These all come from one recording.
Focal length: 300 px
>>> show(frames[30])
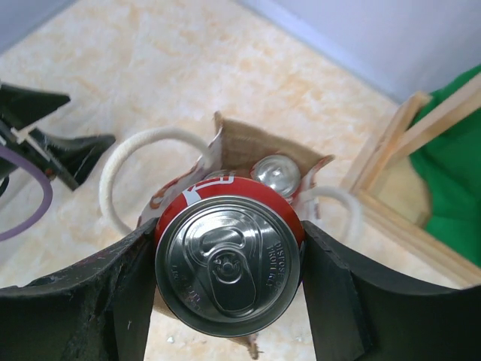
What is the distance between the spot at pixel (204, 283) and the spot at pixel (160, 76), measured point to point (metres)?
0.475m
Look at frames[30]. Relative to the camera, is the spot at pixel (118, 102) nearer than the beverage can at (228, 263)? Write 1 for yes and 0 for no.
0
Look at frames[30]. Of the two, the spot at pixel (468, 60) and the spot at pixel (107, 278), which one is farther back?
the spot at pixel (468, 60)
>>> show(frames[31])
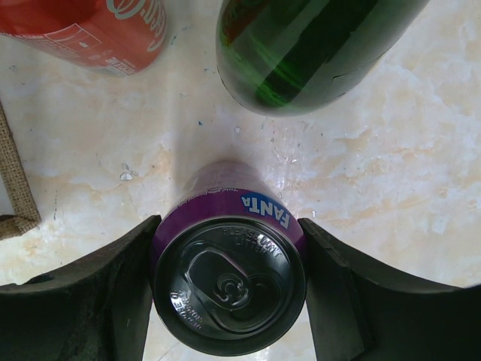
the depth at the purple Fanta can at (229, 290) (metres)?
0.103m
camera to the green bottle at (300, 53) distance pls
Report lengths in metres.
0.091m
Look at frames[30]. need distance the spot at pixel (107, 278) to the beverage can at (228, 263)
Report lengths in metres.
0.043m
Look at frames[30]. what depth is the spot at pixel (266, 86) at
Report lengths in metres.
0.523m
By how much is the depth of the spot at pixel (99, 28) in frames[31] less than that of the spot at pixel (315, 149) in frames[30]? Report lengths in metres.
0.385m
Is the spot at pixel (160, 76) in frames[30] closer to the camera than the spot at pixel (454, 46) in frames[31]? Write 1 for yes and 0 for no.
0
